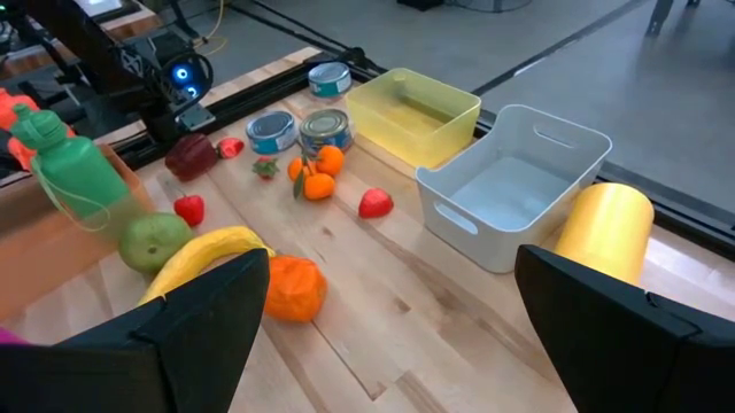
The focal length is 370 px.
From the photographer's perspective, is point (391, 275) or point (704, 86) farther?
point (704, 86)

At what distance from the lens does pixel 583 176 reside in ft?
1.24

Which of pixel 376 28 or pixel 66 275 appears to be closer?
pixel 66 275

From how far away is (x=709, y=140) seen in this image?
176.7 cm

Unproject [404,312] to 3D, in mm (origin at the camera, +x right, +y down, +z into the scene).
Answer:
(40, 113, 388)

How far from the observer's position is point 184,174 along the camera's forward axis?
1.945ft

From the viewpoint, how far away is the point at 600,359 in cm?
7.5

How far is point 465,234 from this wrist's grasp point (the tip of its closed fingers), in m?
0.30

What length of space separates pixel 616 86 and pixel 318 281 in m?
2.50

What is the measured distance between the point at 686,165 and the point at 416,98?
1.71 meters

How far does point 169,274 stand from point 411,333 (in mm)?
280

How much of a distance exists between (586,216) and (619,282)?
0.32m

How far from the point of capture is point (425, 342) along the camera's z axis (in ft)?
1.19

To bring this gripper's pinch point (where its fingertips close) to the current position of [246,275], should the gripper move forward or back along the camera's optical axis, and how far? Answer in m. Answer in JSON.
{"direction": "back", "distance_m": 0.018}

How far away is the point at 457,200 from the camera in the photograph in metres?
0.48

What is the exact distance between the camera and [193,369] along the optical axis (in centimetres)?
7.0

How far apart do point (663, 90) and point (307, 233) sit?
2495 millimetres

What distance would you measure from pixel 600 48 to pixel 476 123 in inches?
103.29

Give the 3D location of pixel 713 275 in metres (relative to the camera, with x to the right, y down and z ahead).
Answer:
(0.342, 0.071, 0.365)

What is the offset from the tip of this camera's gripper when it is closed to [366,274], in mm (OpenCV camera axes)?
(-10, 62, 318)

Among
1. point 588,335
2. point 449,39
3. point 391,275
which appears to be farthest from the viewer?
point 449,39

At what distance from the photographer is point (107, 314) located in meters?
0.44

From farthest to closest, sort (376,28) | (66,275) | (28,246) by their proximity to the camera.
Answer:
(376,28) > (28,246) > (66,275)

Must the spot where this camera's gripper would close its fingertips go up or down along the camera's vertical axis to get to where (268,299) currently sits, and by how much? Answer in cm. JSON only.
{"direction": "down", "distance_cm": 7.4}

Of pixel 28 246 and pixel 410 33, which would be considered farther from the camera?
pixel 410 33

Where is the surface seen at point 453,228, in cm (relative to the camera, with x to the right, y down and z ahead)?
(9.5, 2.8, 41.0)

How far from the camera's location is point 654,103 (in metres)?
2.03
